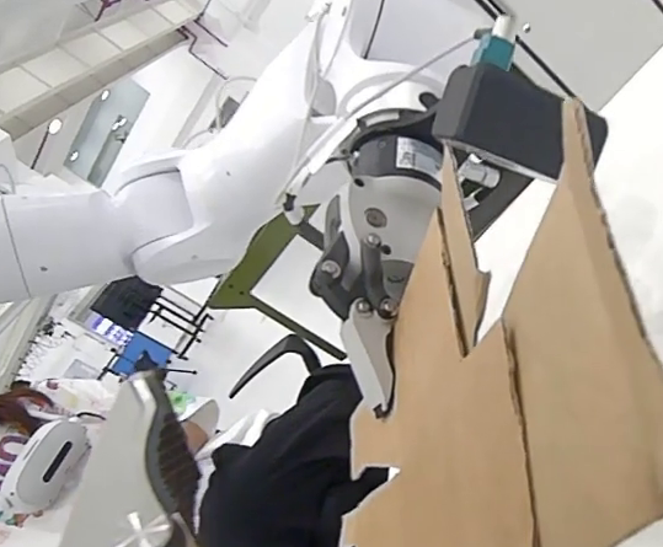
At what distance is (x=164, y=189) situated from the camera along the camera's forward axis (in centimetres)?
52.4

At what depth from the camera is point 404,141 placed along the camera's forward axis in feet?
1.06

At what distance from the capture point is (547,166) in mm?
235

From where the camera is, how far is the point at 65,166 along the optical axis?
6325 mm

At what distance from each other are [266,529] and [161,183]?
464mm

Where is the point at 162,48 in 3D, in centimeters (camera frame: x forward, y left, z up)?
(639.5, 155.4, 217.3)

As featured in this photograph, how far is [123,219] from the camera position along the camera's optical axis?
54.3cm

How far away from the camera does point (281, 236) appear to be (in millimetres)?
1147

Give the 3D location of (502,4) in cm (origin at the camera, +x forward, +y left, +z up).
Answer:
(144.3, -41.5, 67.1)

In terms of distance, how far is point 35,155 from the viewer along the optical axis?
20.482ft

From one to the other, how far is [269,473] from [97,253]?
347 millimetres

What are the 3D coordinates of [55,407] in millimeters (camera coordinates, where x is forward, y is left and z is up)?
(1099, 451, -221)

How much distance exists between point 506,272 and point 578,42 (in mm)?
1063

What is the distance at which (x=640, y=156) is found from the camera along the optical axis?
0.47 m

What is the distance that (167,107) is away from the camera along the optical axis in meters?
6.24
